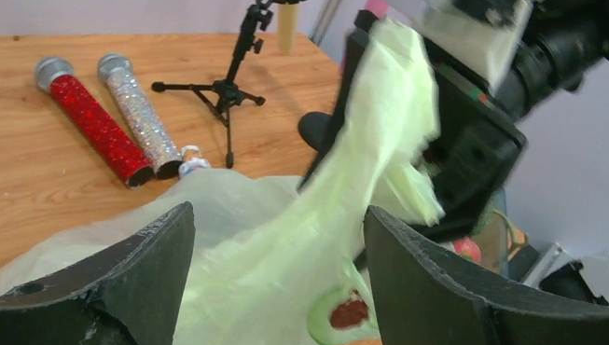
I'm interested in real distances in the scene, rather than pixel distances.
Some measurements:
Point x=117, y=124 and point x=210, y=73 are 26.9 cm apart.
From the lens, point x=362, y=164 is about 16.3 cm away.
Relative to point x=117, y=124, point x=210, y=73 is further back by 23.0 cm.
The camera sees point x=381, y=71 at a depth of 16.6 cm.
